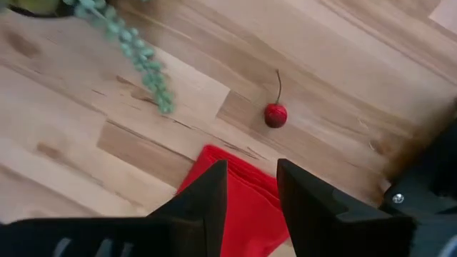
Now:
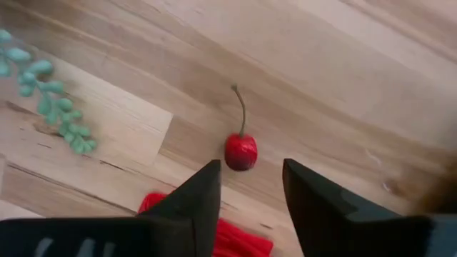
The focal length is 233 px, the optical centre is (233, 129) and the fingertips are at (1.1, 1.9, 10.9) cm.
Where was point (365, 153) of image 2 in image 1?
[358, 121]
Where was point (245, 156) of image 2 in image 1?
[279, 117]
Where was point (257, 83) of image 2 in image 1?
[290, 70]
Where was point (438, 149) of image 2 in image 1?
[407, 121]
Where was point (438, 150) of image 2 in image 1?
[407, 121]
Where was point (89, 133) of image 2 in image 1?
[171, 99]
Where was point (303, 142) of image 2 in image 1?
[316, 112]
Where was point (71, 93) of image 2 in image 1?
[162, 71]
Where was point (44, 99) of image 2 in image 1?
[148, 73]
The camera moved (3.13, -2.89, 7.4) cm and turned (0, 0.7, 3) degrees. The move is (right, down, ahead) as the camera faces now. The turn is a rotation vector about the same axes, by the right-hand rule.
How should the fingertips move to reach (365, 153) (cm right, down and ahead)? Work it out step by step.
Match in image 1: (358, 121)
Lens distortion: small
Corrected for the turn = (358, 121) rotated by (0, -0.7, -3) degrees = (354, 115)
Parallax in y = 115 - 153 = -38 px
Pixels from centre = 115 - 129 = -14 px
Depth = (focal length * move down - pixels from centre * move ahead) / parallax = (233 * (-2.89) - (-14) * 7.4) / (-38) = (-673.37 - (-103.6)) / (-38) = -569.77 / (-38) = 15.0 cm
Right of the camera = (x - centre x) * depth / focal length = (365 - 233) * 15.0 / 233 = 8.5 cm
Down from the camera = (y - centre y) * depth / focal length = (153 - 129) * 15.0 / 233 = 1.5 cm
Offset = (right, down, depth) - fingertips = (8.5, 1.5, 15.0) - (1.1, 1.9, 10.9) = (7.4, -0.4, 4.1) cm
Between the fingers? no
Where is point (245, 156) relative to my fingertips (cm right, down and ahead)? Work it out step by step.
Match in image 1: (279, 117)
Lens distortion: small
Corrected for the turn = (279, 117) rotated by (0, -0.7, -3) degrees = (275, 115)
Parallax in y = 115 - 156 = -41 px
Pixels from centre = 115 - 129 = -14 px
Depth = (focal length * move down - pixels from centre * move ahead) / parallax = (233 * (-2.89) - (-14) * 7.4) / (-41) = (-673.37 - (-103.6)) / (-41) = -569.77 / (-41) = 13.9 cm
Right of the camera = (x - centre x) * depth / focal length = (245 - 233) * 13.9 / 233 = 0.7 cm
Down from the camera = (y - centre y) * depth / focal length = (156 - 129) * 13.9 / 233 = 1.6 cm
Offset = (right, down, depth) - fingertips = (0.7, 1.6, 13.9) - (1.1, 1.9, 10.9) = (-0.4, -0.3, 3.0) cm
Between the fingers? no
